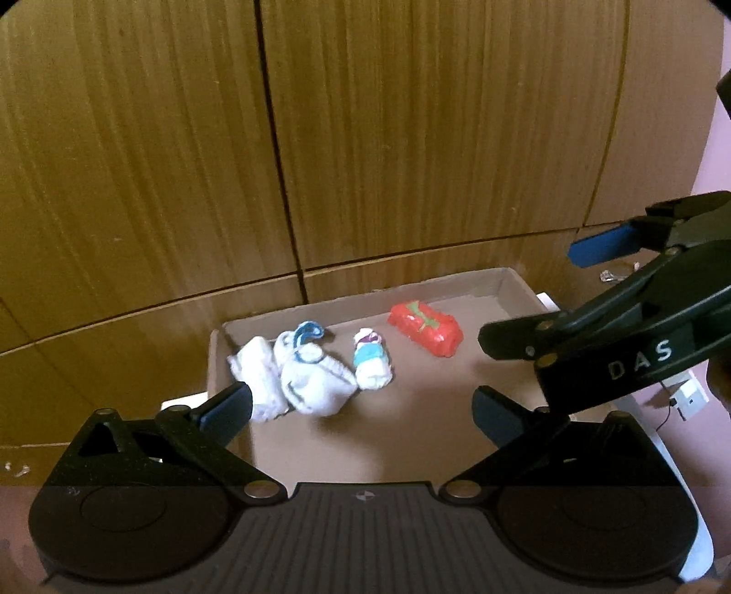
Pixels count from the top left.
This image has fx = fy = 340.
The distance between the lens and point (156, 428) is 3.1 in.
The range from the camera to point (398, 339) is 13.0 in.
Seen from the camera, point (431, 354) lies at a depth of 12.5 in.
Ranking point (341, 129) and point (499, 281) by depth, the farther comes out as point (499, 281).
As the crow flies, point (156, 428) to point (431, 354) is 10.5 in.
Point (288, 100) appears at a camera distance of 7.0 in.
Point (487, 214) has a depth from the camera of 12.1 in.
